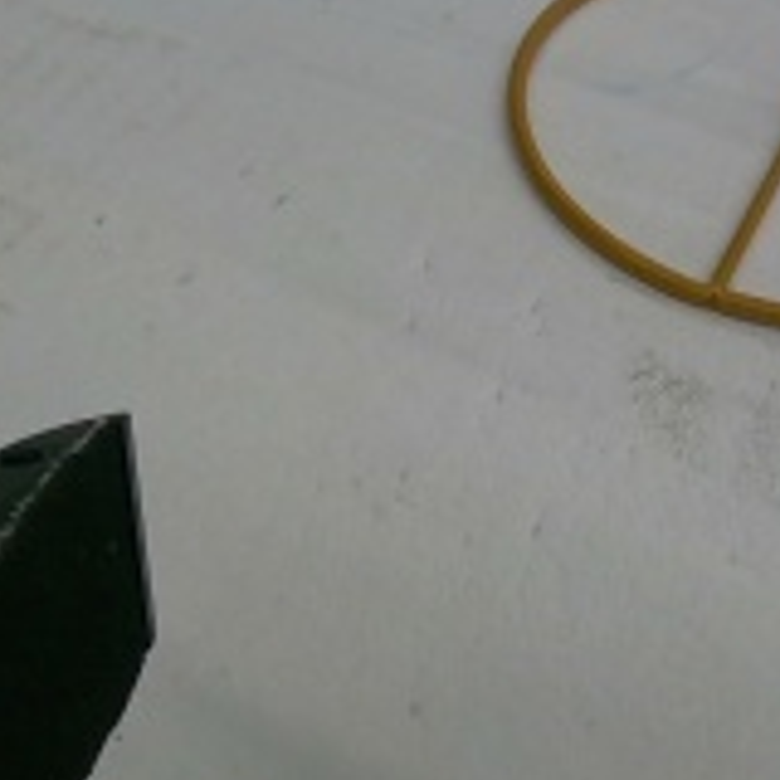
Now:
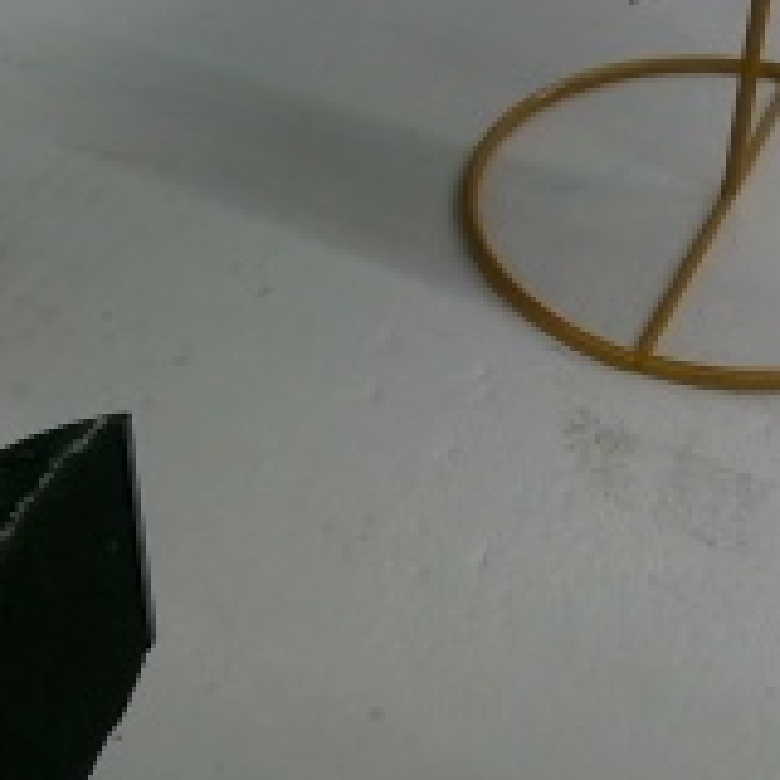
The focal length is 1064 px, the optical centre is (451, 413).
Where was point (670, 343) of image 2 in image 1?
[748, 277]
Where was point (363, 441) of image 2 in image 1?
[396, 381]
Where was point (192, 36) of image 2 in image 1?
out of view
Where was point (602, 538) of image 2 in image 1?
[673, 506]
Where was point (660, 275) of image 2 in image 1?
[735, 195]
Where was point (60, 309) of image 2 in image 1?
[47, 214]
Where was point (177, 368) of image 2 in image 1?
[182, 288]
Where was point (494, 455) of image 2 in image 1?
[548, 403]
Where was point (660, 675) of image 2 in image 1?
[742, 672]
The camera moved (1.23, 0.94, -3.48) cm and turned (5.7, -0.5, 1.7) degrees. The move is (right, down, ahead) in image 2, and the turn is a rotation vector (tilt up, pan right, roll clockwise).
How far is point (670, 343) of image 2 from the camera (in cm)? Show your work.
Same point in image 1: (748, 277)
Lens distortion: small
Corrected for the turn = (748, 277) rotated by (-5.7, 0.5, -1.7) degrees = (753, 375)
Parallax in x = 753 - 670 = 83 px
Pixels from centre = 753 - 451 = 302 px
Depth = (focal length * move right - pixels from centre * move ahead) / parallax = (1064 * 1.23 - 302 * (-3.48)) / 83 = (1308.72 - (-1050.96)) / 83 = 2359.68 / 83 = 28.4 cm
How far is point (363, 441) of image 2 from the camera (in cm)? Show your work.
Same point in image 1: (396, 381)
Lens distortion: small
Corrected for the turn = (396, 381) rotated by (-5.7, 0.5, -1.7) degrees = (406, 488)
Parallax in y = 488 - 441 = 47 px
Pixels from centre = 488 - 413 = 75 px
Depth = (focal length * move down - pixels from centre * move ahead) / parallax = (1064 * 0.94 - 75 * (-3.48)) / 47 = (1000.16 - (-261)) / 47 = 1261.16 / 47 = 26.8 cm
